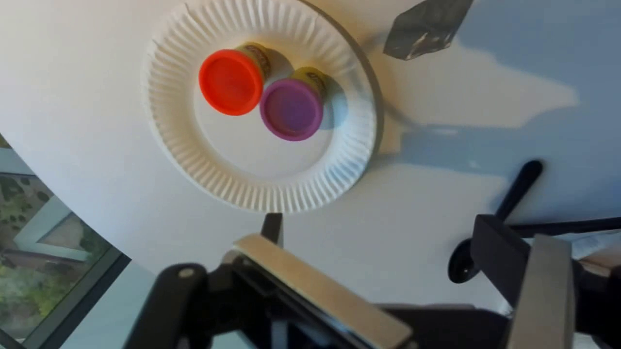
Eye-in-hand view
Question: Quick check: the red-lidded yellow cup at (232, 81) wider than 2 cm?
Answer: yes

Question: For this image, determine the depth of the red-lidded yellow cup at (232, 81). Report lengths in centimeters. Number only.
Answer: 27

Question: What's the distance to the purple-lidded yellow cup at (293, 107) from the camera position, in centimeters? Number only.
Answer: 27

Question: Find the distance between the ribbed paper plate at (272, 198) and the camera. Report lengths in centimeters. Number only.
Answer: 39

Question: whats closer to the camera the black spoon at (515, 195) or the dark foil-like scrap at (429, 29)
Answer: dark foil-like scrap

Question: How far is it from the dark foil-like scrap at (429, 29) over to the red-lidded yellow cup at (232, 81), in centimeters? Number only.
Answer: 16

